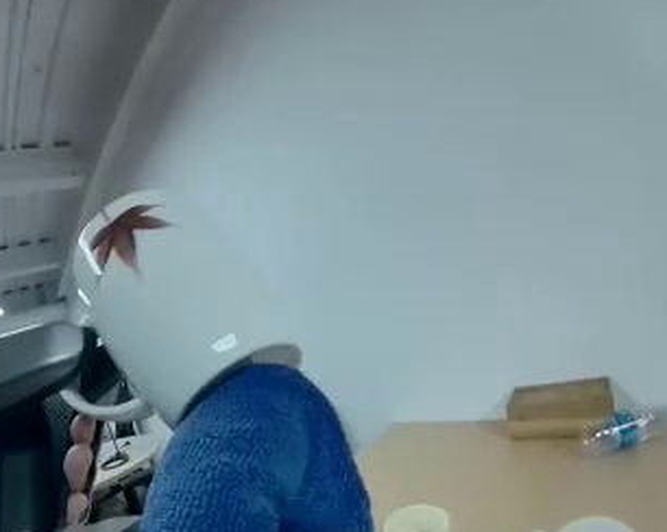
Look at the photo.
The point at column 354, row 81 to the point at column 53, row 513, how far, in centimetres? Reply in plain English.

The distance separating the point at column 354, row 81 and the point at column 53, row 513 is roughly 109.8 cm.

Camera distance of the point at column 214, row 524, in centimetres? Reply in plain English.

The camera sees the point at column 214, row 524 at a depth of 5.6 cm.

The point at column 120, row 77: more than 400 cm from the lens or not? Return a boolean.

False

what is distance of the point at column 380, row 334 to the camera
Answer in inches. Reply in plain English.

Along the camera's viewing axis, the point at column 380, row 334 is 39.9 in out.

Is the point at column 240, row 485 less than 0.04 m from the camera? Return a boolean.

False

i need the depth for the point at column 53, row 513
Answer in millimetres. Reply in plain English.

The point at column 53, row 513 is at a depth of 77 mm.

